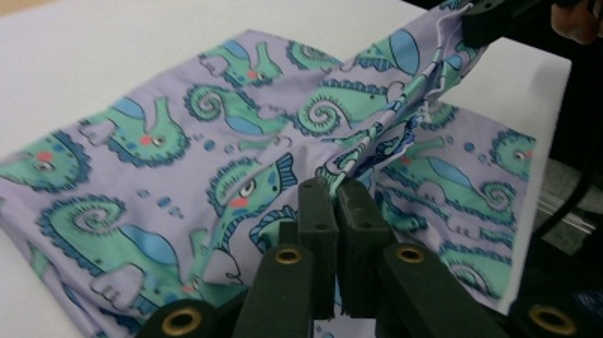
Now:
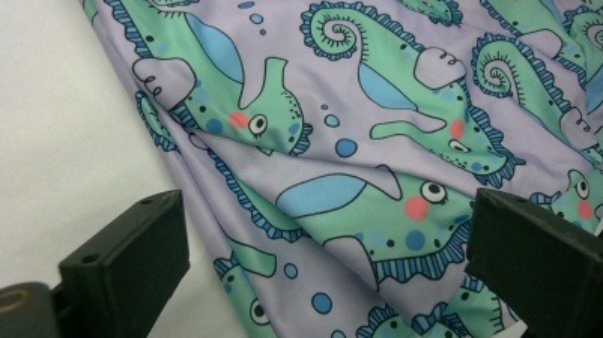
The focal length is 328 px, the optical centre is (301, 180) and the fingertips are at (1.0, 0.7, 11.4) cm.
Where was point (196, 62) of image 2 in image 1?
[138, 261]
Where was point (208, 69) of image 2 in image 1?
[148, 263]
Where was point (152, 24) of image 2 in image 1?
[96, 248]
